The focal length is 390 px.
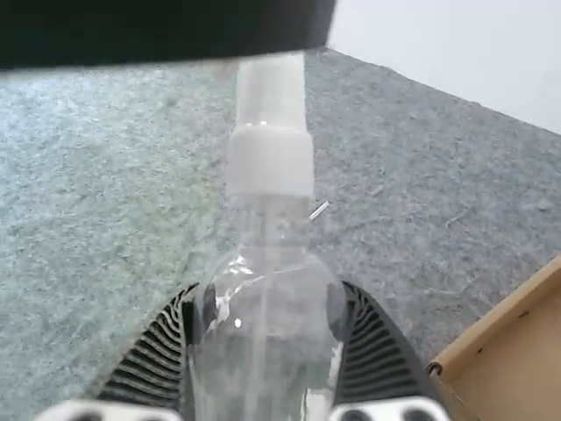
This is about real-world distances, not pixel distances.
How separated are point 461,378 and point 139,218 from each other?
22.1 centimetres

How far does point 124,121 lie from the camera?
1.129 ft

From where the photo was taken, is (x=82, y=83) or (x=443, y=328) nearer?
(x=443, y=328)

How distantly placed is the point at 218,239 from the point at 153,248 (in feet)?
0.14

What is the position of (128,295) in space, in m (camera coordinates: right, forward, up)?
(-0.097, 0.240, -0.051)

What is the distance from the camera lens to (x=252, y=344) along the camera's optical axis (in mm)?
111

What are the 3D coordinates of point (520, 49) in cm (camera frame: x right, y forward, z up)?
(19.4, 33.1, 13.5)

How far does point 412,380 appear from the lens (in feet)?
0.28

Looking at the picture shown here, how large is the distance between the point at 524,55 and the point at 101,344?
1.249 feet

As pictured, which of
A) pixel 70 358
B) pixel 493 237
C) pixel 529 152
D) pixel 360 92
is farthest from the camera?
pixel 360 92

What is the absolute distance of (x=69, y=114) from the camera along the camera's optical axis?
352mm

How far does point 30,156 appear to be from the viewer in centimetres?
31.9

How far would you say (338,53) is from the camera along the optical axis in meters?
0.41

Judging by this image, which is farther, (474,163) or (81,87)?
(81,87)

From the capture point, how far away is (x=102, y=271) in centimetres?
25.1

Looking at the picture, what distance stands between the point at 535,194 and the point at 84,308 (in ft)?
1.01

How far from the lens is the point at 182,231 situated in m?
0.27
